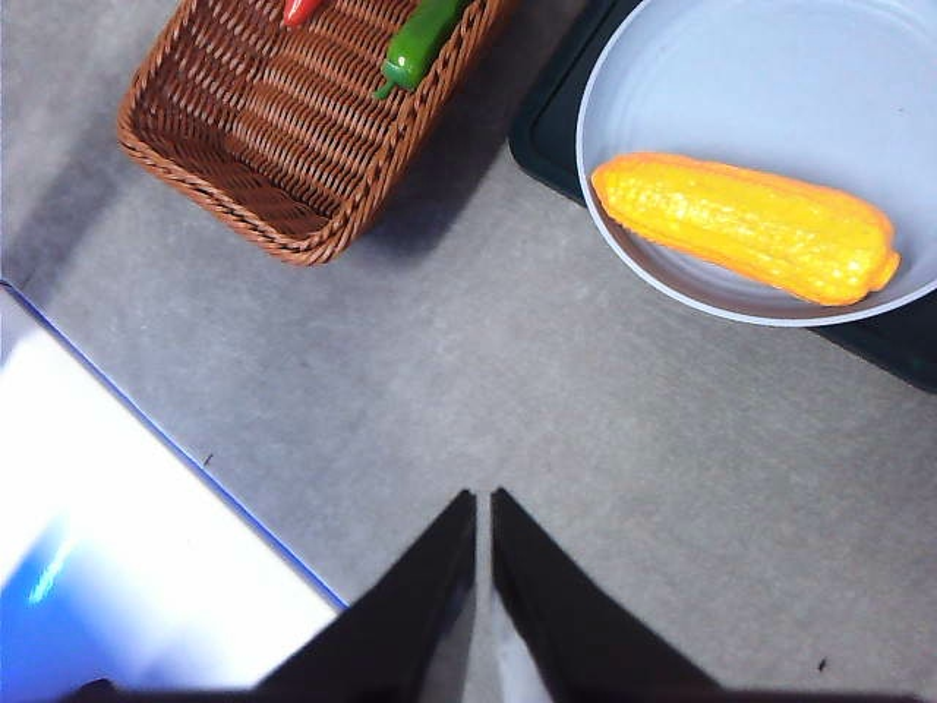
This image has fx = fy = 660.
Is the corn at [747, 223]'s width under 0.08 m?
Yes.
